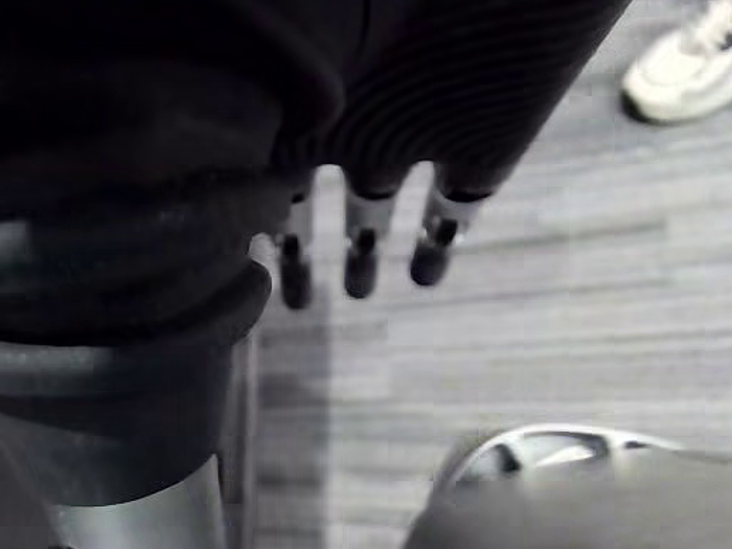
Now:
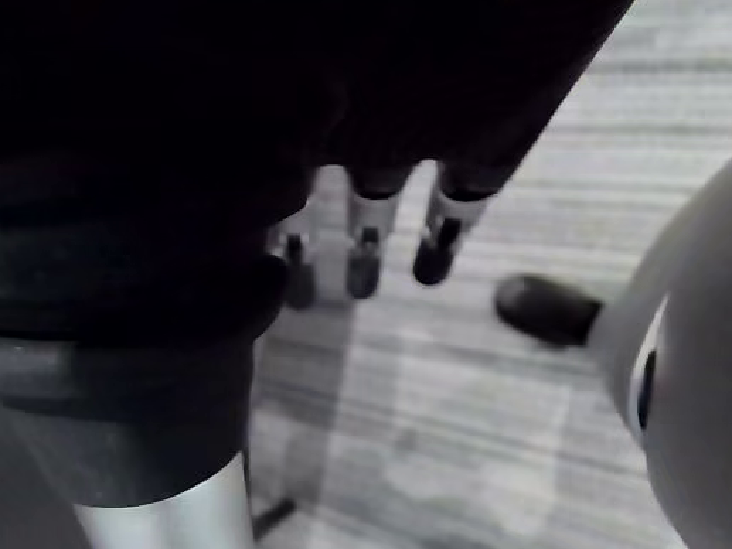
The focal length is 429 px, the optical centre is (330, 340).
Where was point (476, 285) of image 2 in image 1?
[454, 441]
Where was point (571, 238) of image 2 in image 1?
[531, 384]
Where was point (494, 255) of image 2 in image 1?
[464, 409]
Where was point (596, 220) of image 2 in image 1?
[549, 364]
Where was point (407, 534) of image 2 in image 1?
out of view
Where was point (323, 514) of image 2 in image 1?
out of view
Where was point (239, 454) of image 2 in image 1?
on the gripper
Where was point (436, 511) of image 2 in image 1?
out of view
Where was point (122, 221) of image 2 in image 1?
on the gripper
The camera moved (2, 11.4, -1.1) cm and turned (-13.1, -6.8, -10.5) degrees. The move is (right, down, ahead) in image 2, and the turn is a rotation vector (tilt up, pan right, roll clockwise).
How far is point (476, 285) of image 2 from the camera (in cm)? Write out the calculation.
Match in image 1: (454, 441)
Lens distortion: small
Corrected for the turn = (454, 441) rotated by (13.1, 6.8, 10.5) degrees = (494, 369)
Shift in y = 369 − 285 = 84 px
Pixels from centre = 369 − 340 = 29 px
Depth = (focal length × move down − pixels from centre × move ahead) / shift = (429 × 11.4 − 29 × (-1.1)) / 84 = (4890.6 − (-31.9)) / 84 = 4922.5 / 84 = 58.6 cm
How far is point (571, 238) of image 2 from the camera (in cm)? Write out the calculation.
Match in image 1: (531, 384)
Lens distortion: small
Corrected for the turn = (531, 384) rotated by (13.1, 6.8, 10.5) degrees = (592, 329)
Shift in y = 329 − 238 = 91 px
Pixels from centre = 329 − 340 = -11 px
Depth = (focal length × move down − pixels from centre × move ahead) / shift = (429 × 11.4 − (-11) × (-1.1)) / 91 = (4890.6 − 12.1) / 91 = 4878.5 / 91 = 53.6 cm
